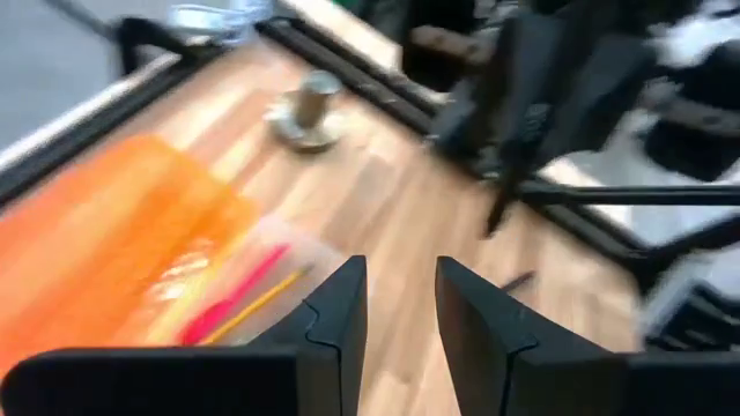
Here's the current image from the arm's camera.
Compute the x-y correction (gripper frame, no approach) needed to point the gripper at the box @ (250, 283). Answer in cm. Move the gripper 12.9 cm left and 13.3 cm down.
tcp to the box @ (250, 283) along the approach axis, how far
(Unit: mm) About 218 mm along the axis.
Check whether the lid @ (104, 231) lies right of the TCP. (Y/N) N
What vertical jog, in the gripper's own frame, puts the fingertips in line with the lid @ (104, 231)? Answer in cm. The up/down offset of the lid @ (104, 231) from the tool axis, in the tool frame, is 7.2 cm down.
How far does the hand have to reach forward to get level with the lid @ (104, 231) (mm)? 200 mm more.
